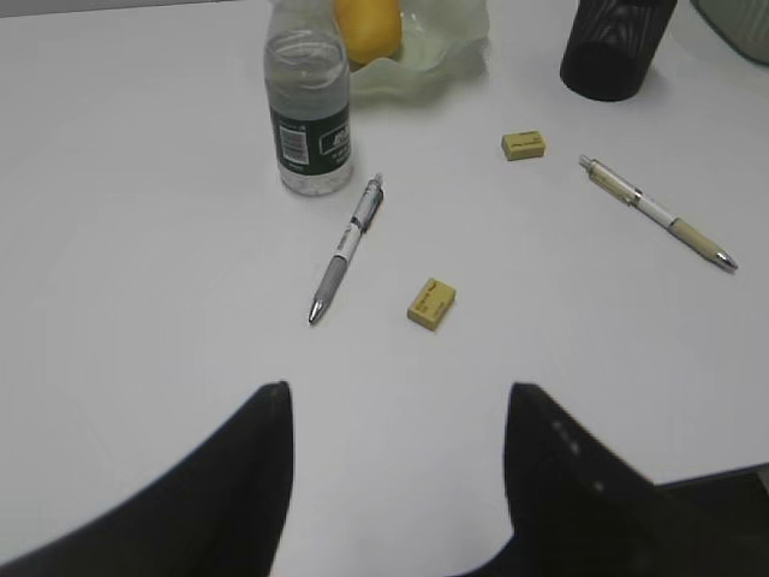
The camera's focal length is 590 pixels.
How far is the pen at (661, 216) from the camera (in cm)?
44.8
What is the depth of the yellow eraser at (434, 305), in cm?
38.7
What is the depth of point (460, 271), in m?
0.43
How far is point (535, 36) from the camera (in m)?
0.62
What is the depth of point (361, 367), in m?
0.38
